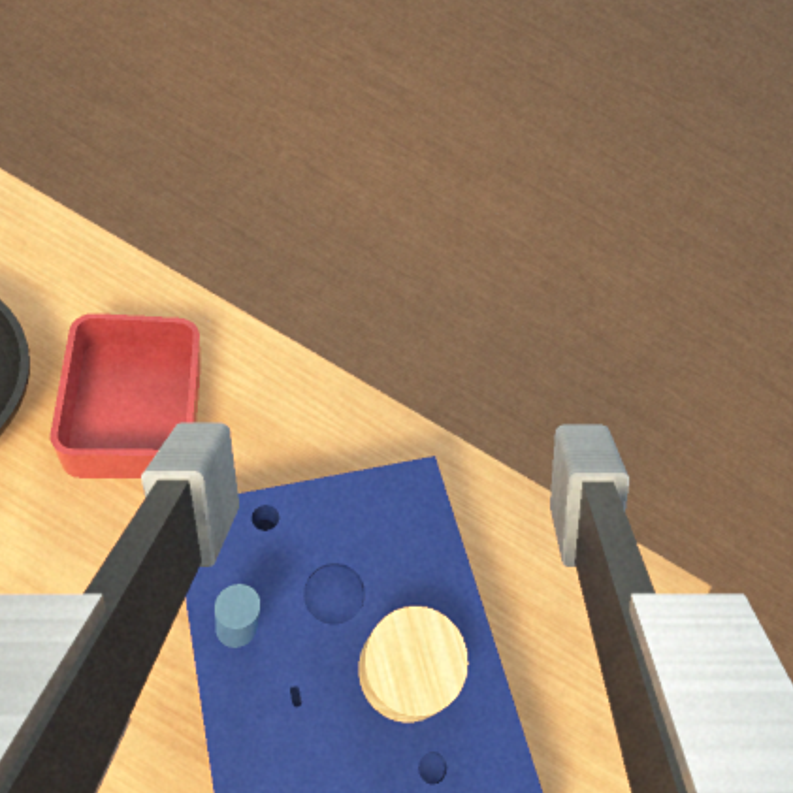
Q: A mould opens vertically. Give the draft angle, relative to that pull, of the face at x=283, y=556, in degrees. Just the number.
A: 90
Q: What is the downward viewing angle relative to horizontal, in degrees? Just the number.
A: 59
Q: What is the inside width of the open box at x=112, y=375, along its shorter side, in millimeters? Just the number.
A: 59
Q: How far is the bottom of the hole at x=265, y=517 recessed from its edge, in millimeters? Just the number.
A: 20
